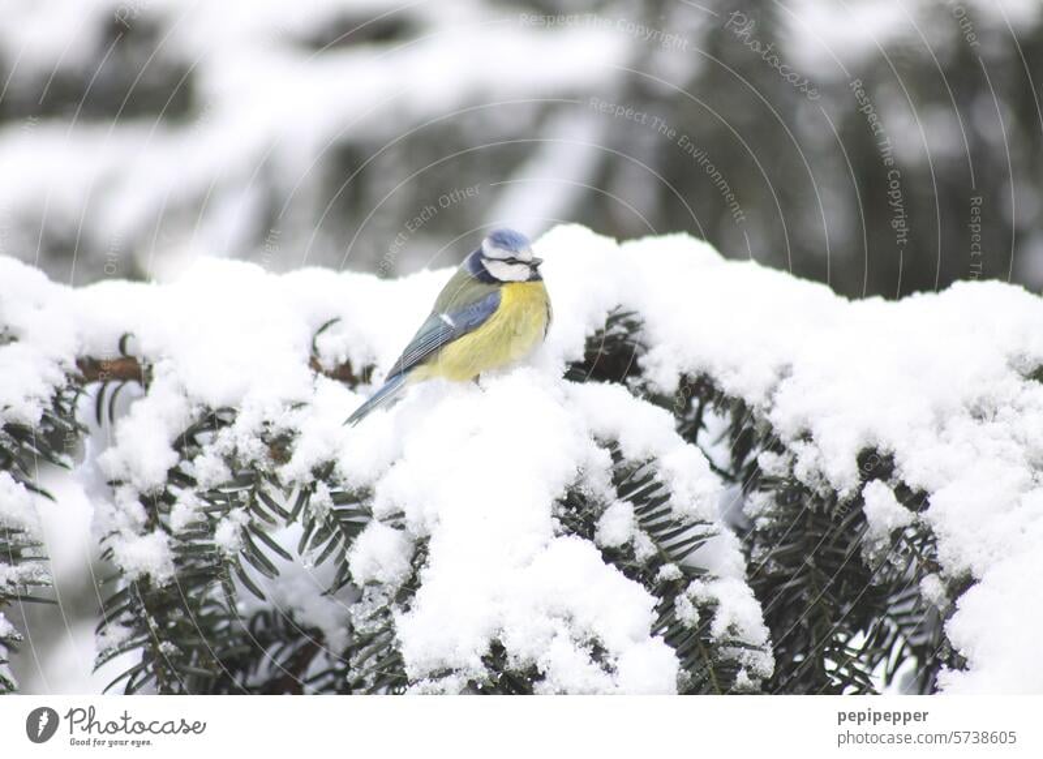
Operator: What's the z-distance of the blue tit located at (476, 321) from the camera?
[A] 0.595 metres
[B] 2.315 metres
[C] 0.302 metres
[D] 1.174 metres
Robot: [A]
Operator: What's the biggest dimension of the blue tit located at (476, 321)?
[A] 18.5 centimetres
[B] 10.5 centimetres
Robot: [B]
